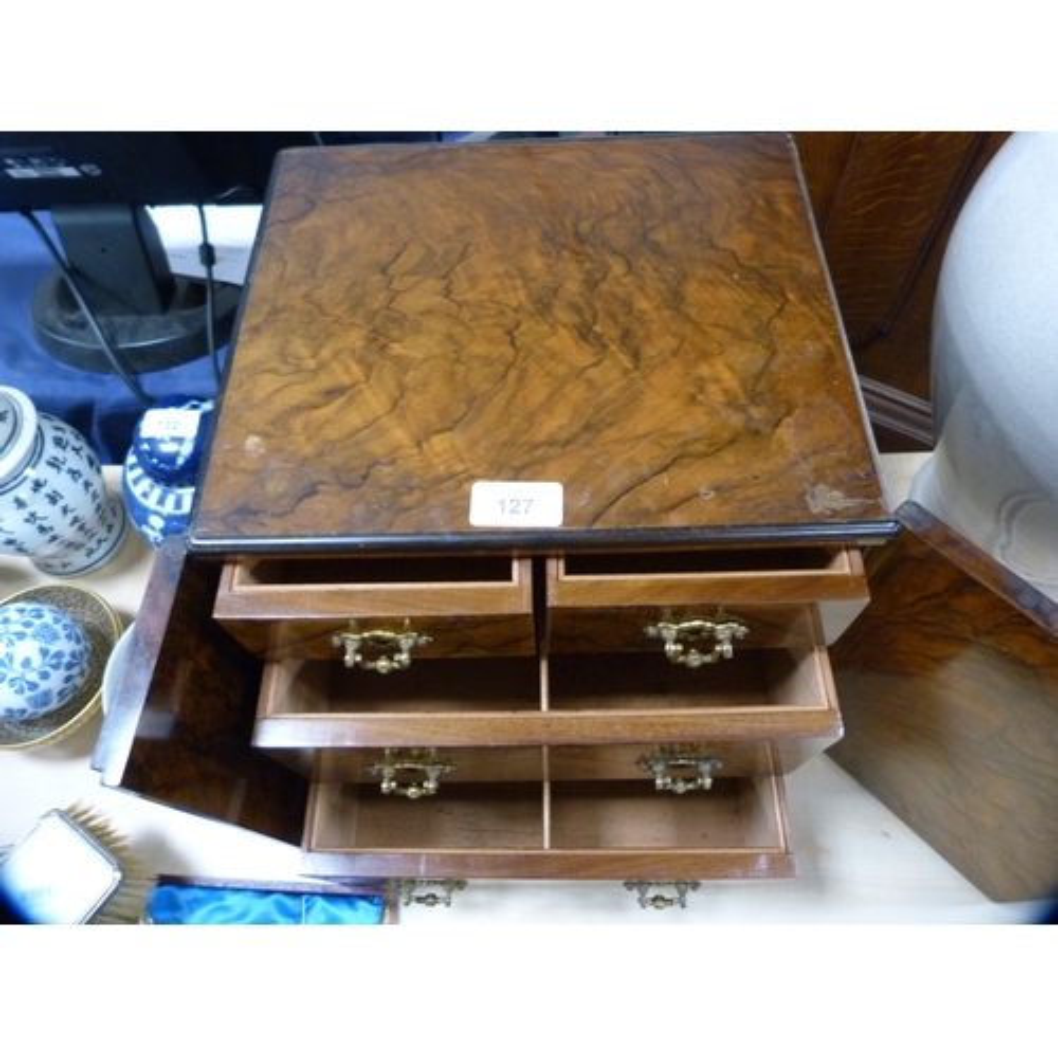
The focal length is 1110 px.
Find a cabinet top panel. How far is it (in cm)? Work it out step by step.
Location: (540, 356)
Endpoints: (235, 362), (845, 343)
Span in the image = sqrt((845 - 235)^2 + (362 - 343)^2) = 610 px
Physical span ≈ 29.5 cm
Distance from the camera = focal length * physical span / span in the image = 1110 * 29.5 / 610 = 53.7 cm
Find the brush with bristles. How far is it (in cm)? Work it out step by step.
Location: (130, 868)
Endpoints: (87, 805), (136, 923)
Span in the image = sqrt((136 - 87)^2 + (923 - 805)^2) = 128 px
Physical span ≈ 6.9 cm
Distance from the camera = focal length * physical span / span in the image = 1110 * 6.9 / 128 = 59.8 cm
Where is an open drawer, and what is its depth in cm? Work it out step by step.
Location: (553, 703)
Endpoints: (261, 707), (832, 699)
Span in the image = sqrt((832 - 261)^2 + (707 - 699)^2) = 571 px
Physical span ≈ 30.1 cm
Distance from the camera = focal length * physical span / span in the image = 1110 * 30.1 / 571 = 58.5 cm
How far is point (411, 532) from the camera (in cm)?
49.2
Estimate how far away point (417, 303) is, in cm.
55.9
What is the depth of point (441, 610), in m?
0.492
